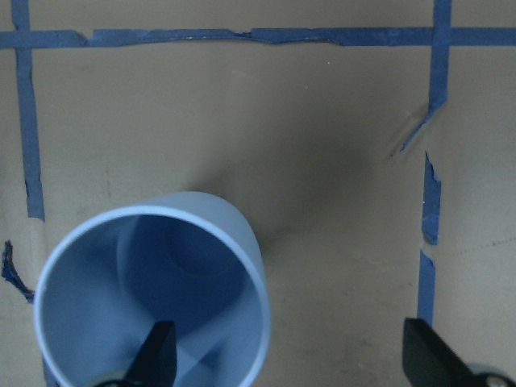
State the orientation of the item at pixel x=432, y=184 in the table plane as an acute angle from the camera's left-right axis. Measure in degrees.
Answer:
89 deg
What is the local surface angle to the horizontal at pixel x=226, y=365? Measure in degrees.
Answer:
88 deg
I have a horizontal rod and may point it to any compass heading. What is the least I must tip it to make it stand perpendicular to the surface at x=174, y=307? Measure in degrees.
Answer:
7 deg
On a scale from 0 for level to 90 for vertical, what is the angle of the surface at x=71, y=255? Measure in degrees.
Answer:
88 deg
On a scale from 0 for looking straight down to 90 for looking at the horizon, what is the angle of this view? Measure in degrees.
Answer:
9 deg
